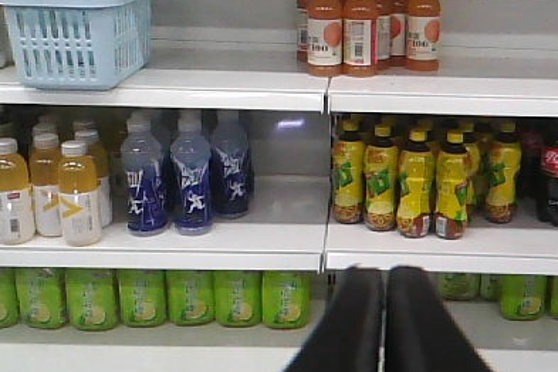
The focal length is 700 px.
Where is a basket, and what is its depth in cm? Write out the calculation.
Position in the image: (68, 37)
Opposite edges: (4, 19), (150, 23)
Size in the image = √((150 - 4)² + (23 - 19)²) = 146 px
True size ≈ 24.8 cm
Distance from the camera = focal length × true size / size in the image = 700 × 24.8 / 146 = 118.9 cm
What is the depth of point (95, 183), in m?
1.246
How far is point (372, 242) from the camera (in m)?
1.302
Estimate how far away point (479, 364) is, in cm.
8.4
